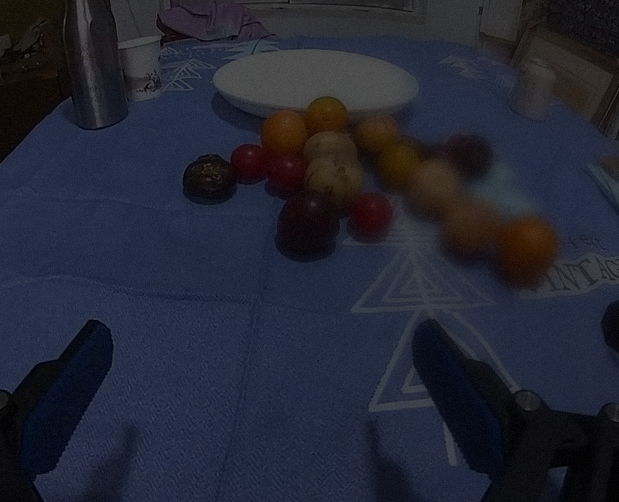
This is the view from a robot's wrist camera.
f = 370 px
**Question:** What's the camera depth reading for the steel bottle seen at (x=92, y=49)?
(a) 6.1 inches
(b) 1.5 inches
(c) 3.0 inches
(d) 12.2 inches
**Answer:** (d) 12.2 inches

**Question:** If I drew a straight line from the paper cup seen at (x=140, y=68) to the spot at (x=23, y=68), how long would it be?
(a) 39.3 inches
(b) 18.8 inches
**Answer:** (a) 39.3 inches

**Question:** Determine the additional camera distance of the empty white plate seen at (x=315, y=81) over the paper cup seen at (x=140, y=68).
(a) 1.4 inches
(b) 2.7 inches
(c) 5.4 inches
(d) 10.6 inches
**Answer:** (b) 2.7 inches

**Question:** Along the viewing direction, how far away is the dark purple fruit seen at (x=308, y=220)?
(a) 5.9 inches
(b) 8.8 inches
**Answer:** (b) 8.8 inches

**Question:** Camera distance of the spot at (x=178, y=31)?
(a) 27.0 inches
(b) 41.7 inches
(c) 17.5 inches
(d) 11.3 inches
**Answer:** (b) 41.7 inches

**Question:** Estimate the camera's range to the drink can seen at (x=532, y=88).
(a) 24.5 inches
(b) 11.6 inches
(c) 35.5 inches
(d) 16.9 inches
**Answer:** (d) 16.9 inches

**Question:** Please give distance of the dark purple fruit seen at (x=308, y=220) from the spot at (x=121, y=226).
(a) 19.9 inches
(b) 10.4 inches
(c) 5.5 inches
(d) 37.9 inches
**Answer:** (c) 5.5 inches

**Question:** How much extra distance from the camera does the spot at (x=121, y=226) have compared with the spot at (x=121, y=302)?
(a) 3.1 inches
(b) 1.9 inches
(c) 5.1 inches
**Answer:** (b) 1.9 inches

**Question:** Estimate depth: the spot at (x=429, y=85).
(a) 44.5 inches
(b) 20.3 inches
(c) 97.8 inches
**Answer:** (b) 20.3 inches

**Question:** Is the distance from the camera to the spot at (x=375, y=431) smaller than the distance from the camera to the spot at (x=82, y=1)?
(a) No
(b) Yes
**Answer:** (b) Yes

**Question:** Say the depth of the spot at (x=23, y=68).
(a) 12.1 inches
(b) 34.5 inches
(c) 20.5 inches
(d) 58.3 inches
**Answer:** (b) 34.5 inches

